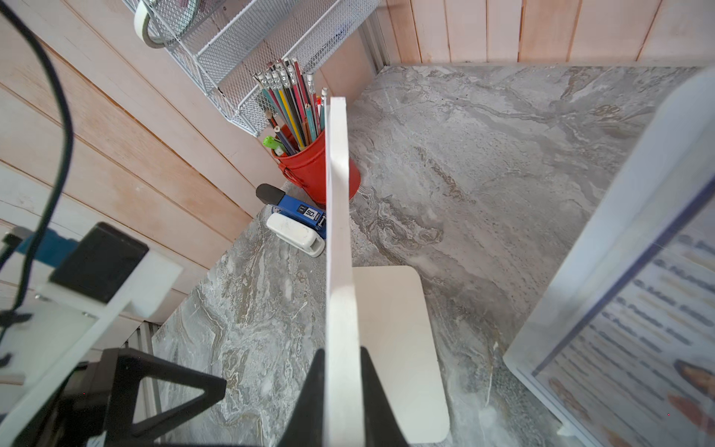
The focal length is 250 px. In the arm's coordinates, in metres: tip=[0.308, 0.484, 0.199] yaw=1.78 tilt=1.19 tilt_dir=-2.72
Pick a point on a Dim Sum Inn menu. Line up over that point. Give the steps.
Dim Sum Inn menu: at (629, 373)
Going straight down, the gripper lands at: (442, 404)
Offset right in the picture ~ 0.104 m
Offset up in the picture ~ 0.003 m
Picture right, in the arm's axes = (cos(yaw), sin(yaw)) = (cos(1.78), sin(1.78)) = (-0.208, 0.978)
Picture up, in the arm's axes = (-sin(yaw), cos(yaw)) = (-0.978, -0.208)
Move = offset right * picture right + offset up * picture up = 0.104 * (-0.208, 0.978) + 0.003 * (-0.978, -0.208) = (-0.025, 0.101) m
Target = tip + move = (0.308, 0.484) + (-0.025, 0.101) = (0.283, 0.585) m
Length of the move = sqrt((-0.025)**2 + 0.101**2) = 0.104 m
Lined up to begin with (within 0.02 m)? 0.104 >= 0.02, so no
